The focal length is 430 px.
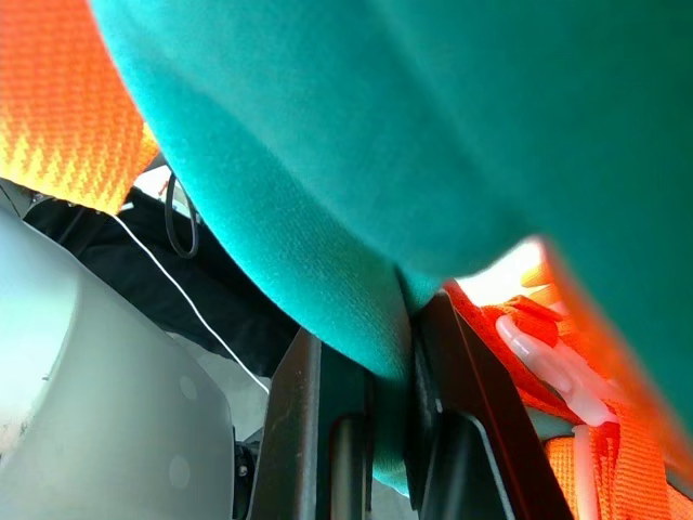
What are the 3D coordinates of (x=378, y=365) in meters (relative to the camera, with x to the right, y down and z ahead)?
(0.006, 0.016, 0.065)

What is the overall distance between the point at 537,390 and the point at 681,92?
8.4 cm

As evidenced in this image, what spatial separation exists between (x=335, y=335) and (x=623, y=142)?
0.187 feet

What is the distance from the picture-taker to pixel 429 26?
60mm

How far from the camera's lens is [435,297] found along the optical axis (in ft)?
0.244

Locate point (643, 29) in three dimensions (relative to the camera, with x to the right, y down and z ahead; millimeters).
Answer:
(46, -35, 64)

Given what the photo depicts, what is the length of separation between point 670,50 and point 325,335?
68 millimetres

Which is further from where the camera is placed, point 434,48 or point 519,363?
point 519,363

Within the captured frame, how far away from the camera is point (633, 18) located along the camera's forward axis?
63 millimetres

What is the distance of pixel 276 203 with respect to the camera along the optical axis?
0.195 ft

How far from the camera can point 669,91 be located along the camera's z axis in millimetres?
67

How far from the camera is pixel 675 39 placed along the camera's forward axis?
2.53 inches

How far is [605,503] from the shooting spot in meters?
0.107

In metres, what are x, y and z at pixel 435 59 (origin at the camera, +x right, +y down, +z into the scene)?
(0.014, -0.029, 0.062)

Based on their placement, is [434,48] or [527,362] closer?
[434,48]

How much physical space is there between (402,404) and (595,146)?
2.09 inches

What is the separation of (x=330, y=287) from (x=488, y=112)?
0.122ft

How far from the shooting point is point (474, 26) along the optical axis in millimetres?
61

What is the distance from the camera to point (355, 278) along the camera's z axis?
0.062 m

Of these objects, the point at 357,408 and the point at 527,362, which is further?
the point at 527,362
